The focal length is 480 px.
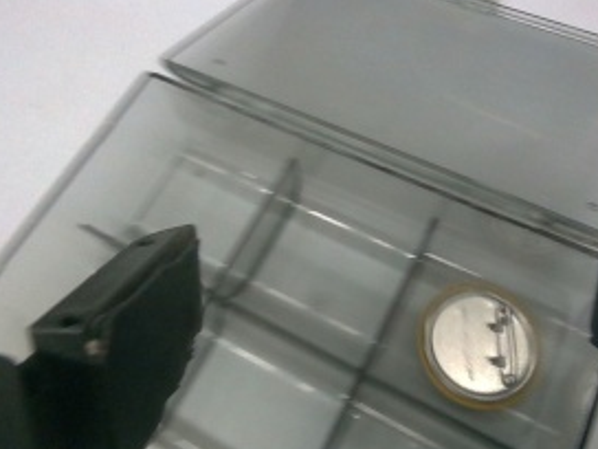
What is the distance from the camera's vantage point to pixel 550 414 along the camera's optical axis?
0.514 feet

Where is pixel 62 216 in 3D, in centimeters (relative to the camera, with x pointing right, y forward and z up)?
(-10.4, 22.3, 0.3)

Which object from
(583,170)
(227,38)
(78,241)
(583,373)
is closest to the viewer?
(583,373)

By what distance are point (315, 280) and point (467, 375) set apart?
0.07 m

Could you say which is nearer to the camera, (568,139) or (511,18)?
(568,139)

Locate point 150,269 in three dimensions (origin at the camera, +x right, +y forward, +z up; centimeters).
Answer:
(-2.3, 7.8, -0.7)

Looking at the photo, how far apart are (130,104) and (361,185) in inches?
4.84

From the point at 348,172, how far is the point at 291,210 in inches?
1.14

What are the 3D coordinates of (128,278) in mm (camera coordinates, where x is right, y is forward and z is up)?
(-25, 74, -8)

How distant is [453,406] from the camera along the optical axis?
0.16 m

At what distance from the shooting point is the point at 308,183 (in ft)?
0.67

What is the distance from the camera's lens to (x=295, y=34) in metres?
0.24

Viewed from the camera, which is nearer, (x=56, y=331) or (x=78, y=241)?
(x=56, y=331)

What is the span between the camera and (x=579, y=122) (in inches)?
7.83

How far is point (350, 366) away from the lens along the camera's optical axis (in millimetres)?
176

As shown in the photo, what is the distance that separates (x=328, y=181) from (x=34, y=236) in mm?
132

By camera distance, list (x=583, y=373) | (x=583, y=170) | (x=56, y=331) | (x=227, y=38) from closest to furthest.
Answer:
(x=56, y=331) < (x=583, y=373) < (x=583, y=170) < (x=227, y=38)

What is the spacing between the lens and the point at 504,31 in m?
0.22

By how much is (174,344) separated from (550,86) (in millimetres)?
203

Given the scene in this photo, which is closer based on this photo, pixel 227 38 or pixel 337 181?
pixel 337 181

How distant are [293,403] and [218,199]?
0.09 m

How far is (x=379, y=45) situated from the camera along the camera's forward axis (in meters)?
0.23

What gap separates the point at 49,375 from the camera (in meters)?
0.06
